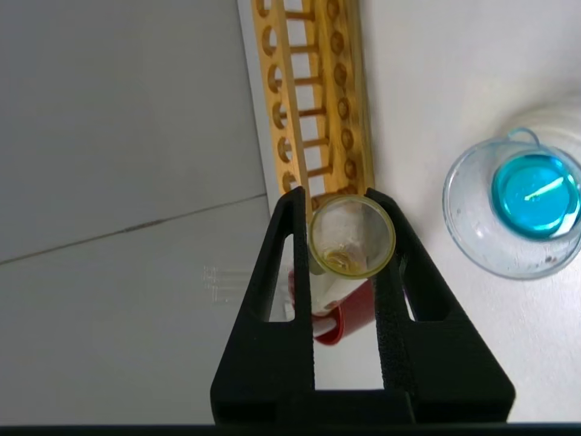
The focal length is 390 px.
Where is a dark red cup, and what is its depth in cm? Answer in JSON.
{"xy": [353, 314], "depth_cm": 33.4}
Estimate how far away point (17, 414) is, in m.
0.42
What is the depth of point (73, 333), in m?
0.45
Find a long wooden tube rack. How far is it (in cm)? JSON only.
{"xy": [314, 91], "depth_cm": 39.4}
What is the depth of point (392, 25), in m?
0.32
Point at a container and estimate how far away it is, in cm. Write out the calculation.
Pixel: (520, 209)
Edges: (478, 265), (555, 147)
Size in the image = sqrt((555 - 478)**2 + (265 - 147)**2) = 141 px
True size ~ 8.8 cm
Depth = focal length * true size / size in the image = 390 * 8.8 / 141 = 24.3 cm
